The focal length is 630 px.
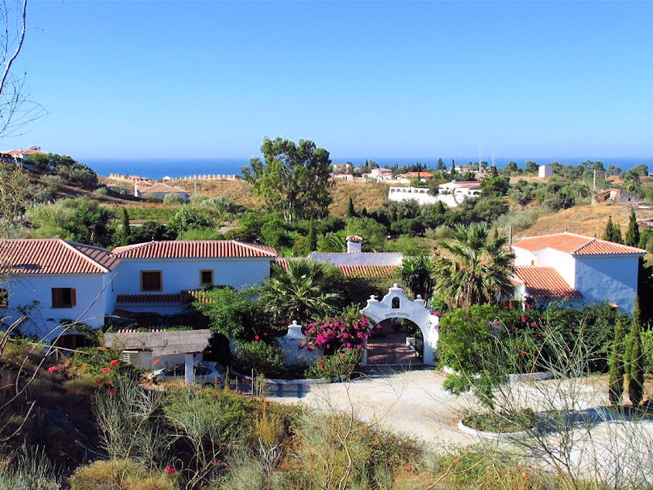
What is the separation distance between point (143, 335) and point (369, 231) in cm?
2707

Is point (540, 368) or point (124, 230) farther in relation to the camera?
point (124, 230)

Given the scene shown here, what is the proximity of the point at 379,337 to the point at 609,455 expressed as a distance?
600 inches

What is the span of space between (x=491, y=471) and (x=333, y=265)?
15.5 metres

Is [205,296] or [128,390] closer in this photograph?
[128,390]

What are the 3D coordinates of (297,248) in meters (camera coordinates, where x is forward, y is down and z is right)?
(33.22, 0.16, -1.53)

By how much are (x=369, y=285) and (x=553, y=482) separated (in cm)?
1625

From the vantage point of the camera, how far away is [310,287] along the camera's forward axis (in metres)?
20.4

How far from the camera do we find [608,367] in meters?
20.3

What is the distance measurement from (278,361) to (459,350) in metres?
5.33

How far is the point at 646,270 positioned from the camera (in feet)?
80.3

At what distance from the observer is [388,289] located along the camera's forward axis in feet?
75.9

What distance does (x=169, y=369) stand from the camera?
58.1 ft

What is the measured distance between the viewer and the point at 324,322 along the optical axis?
754 inches

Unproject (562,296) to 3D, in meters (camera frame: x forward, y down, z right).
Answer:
(22.36, 1.80, 8.28)

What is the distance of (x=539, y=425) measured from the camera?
7.77 meters

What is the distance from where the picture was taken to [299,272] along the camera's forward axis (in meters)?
20.6

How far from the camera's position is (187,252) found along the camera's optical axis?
22939mm

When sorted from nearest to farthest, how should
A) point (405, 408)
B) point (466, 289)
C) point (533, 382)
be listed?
point (533, 382) → point (405, 408) → point (466, 289)

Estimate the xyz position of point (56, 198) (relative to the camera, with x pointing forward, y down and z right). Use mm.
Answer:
(55553, -4137, -24036)

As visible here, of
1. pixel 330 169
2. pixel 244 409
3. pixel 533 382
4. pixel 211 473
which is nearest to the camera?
pixel 533 382

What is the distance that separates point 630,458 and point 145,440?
24.7 feet

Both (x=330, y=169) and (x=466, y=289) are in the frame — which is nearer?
(x=466, y=289)
